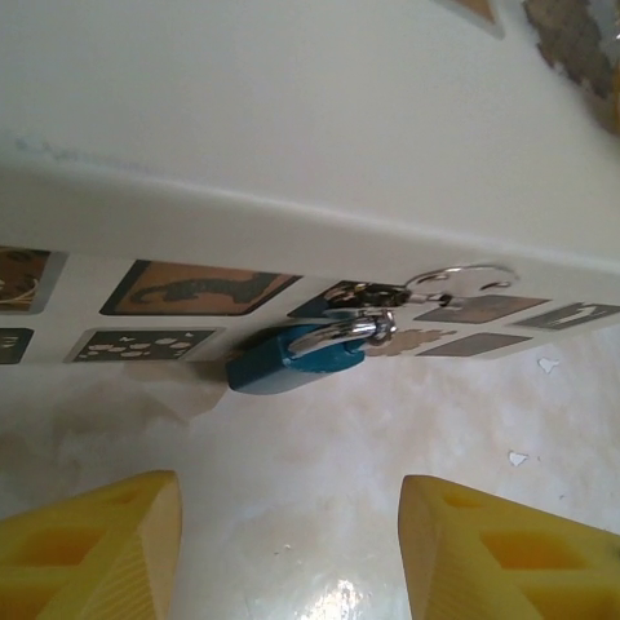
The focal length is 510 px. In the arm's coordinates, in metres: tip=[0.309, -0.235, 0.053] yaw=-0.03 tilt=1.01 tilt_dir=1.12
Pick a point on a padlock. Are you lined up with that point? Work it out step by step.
Padlock: at (295, 358)
Spot straight below the gripper: (205, 510)
Gap right in the image ≈ 0.003 m
Gap up in the image ≈ 0.029 m
Image right, in the arm's axes = (cos(yaw), sin(yaw)) = (cos(-0.03), sin(-0.03)) = (1.000, -0.030)
Image up, in the arm's axes = (-sin(yaw), cos(yaw)) = (0.030, 1.000)
Move = gap right × image right + gap up × image up = 0.003 × (1.000, -0.030) + 0.029 × (0.030, 1.000) = (0.004, 0.029) m
Goal = tip + move = (0.309, -0.235) + (0.004, 0.029) = (0.313, -0.206) m
Distance to move = √(0.004² + 0.029²) = 0.029 m
Lined up (within 0.02 m)? 0.029 ≥ 0.02, so no
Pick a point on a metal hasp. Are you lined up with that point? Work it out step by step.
Metal hasp: at (366, 295)
Spot straight below the gripper: (205, 510)
Gap right in the image ≈ 0.004 m
Gap up in the image ≈ 0.035 m
Image right, in the arm's axes = (cos(yaw), sin(yaw)) = (cos(-0.03), sin(-0.03)) = (1.000, -0.030)
Image up, in the arm's axes = (-sin(yaw), cos(yaw)) = (0.030, 1.000)
Move = gap right × image right + gap up × image up = 0.004 × (1.000, -0.030) + 0.035 × (0.030, 1.000) = (0.005, 0.035) m
Goal = tip + move = (0.309, -0.235) + (0.005, 0.035) = (0.314, -0.200) m
Distance to move = √(0.005² + 0.035²) = 0.035 m
Lined up (within 0.02 m)? 0.035 ≥ 0.02, so no
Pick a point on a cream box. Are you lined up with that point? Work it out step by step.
Cream box: at (268, 116)
Spot straight below the gripper: (205, 510)
Gap right in the image ≈ -0.033 m, after correcting for the viewing angle (in raw pixels, the point is right of the landing spot)
Gap up in the image ≈ 0.037 m
Image right, in the arm's axes = (cos(yaw), sin(yaw)) = (cos(-0.03), sin(-0.03)) = (1.000, -0.030)
Image up, in the arm's axes = (-sin(yaw), cos(yaw)) = (0.030, 1.000)
Move = gap right × image right + gap up × image up = -0.033 × (1.000, -0.030) + 0.037 × (0.030, 1.000) = (-0.032, 0.038) m
Goal = tip + move = (0.309, -0.235) + (-0.032, 0.038) = (0.277, -0.197) m
Distance to move = √((-0.032)² + 0.038²) = 0.050 m
Lined up (within 0.02 m)? 0.050 ≥ 0.02, so no
